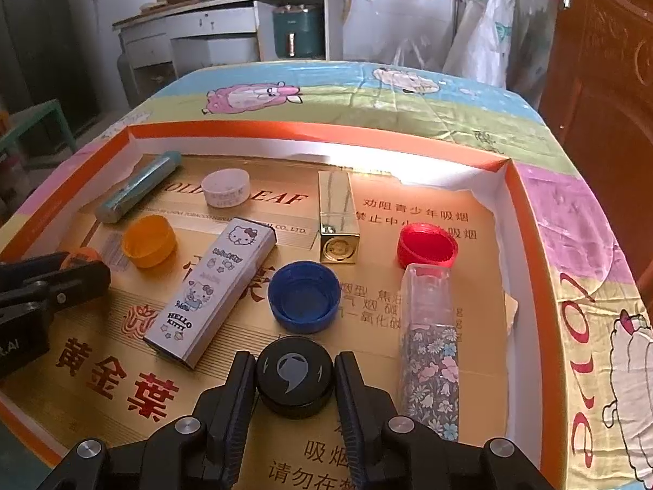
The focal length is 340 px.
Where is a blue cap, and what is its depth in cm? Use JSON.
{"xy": [304, 291], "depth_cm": 14.2}
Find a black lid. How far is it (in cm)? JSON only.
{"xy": [292, 369], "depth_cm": 11.7}
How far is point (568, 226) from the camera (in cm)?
18.1
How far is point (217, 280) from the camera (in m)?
0.146
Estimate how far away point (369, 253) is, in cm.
16.7
